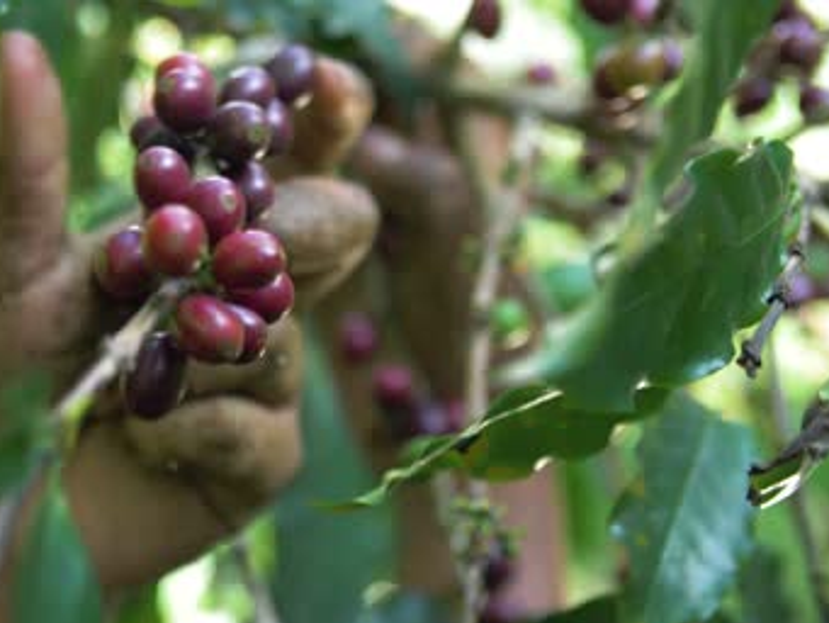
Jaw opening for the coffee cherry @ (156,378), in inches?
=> 0.4 in
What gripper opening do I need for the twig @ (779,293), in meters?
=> 0.004 m
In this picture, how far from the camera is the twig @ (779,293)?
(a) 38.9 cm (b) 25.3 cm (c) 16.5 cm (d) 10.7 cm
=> (a) 38.9 cm
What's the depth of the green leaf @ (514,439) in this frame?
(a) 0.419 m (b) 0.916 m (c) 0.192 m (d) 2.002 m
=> (a) 0.419 m
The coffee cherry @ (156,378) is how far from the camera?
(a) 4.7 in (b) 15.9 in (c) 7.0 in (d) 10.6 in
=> (b) 15.9 in
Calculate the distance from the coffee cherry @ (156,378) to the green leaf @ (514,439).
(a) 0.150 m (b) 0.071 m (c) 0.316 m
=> (b) 0.071 m
